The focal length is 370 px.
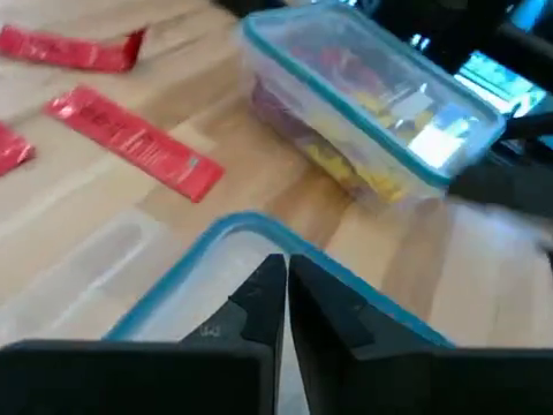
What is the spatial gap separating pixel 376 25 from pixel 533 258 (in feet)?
1.01

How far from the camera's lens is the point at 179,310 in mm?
241

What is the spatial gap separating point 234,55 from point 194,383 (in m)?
0.49

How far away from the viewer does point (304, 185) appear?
368 mm

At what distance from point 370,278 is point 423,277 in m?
0.06

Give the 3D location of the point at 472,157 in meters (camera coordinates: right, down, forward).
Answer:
(0.166, -0.042, 0.327)

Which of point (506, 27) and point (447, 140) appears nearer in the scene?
point (447, 140)

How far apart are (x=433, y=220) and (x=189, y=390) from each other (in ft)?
1.32

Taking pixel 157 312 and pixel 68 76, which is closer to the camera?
pixel 157 312

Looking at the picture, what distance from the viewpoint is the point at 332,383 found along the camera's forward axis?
66mm

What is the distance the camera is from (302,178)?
0.37m

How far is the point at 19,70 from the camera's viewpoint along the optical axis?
0.32m

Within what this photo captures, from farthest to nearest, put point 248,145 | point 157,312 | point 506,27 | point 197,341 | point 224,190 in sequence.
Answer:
point 506,27
point 248,145
point 224,190
point 157,312
point 197,341

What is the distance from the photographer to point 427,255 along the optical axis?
0.36 meters

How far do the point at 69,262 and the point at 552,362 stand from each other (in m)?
0.26

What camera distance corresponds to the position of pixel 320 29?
15.69 inches

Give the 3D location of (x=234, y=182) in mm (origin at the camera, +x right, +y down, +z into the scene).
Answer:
(-38, -22, 335)

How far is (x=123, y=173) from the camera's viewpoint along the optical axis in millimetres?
296

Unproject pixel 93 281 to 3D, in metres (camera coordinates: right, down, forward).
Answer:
(-0.119, 0.048, 0.233)

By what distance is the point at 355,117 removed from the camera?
0.30 meters

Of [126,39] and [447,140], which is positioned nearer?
[447,140]

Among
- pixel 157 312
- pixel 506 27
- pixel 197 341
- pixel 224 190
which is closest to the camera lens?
pixel 197 341

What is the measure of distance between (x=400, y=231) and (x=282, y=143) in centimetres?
14.7
